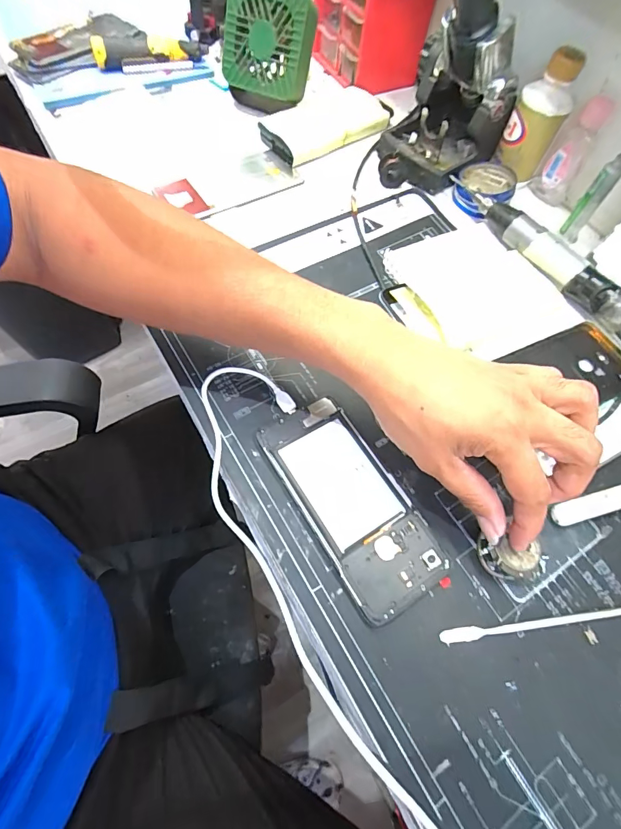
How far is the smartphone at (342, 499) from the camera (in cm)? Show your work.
Edge pixels: (296, 410), (415, 602)
True size across the line of sight ≈ 16.5 cm
Size in the image = √((415 - 296)² + (602 - 410)²) = 226 px
Focal length ≈ 400 px
Depth = focal length × true size / size in the image = 400 × 16.5 / 226 = 29.2 cm
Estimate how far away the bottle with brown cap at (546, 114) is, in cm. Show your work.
Edge pixels: (579, 49), (508, 168)
True size across the line of sight ≈ 14.3 cm
Size in the image = √((579 - 508)² + (168 - 49)²) = 139 px
Depth = focal length × true size / size in the image = 400 × 14.3 / 139 = 41.2 cm
